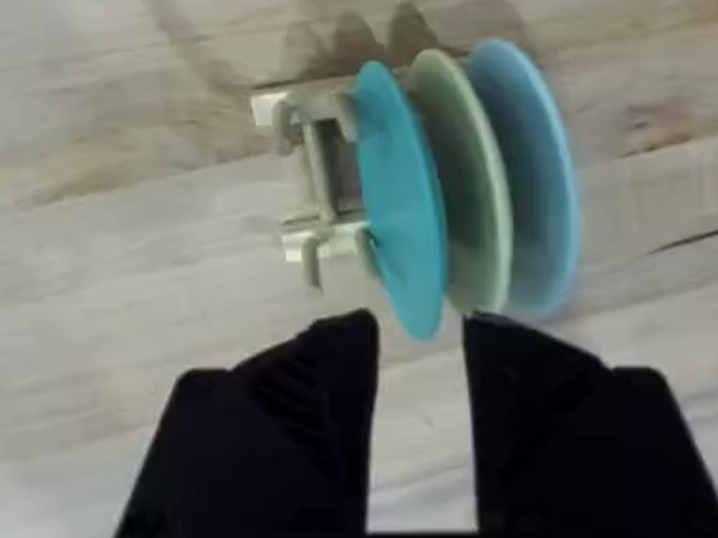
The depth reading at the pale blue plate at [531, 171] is 24.0 centimetres.
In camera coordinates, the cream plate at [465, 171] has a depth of 24.7 centimetres.
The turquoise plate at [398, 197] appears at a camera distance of 27.1 centimetres.
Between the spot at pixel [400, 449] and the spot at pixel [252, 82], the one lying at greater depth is the spot at pixel [400, 449].
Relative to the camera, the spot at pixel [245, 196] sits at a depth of 34.6 centimetres.
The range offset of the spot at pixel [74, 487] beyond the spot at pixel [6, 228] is 6.8 centimetres.
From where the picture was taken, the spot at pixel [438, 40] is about 32.3 centimetres away.
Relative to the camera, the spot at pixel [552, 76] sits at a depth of 33.4 centimetres.
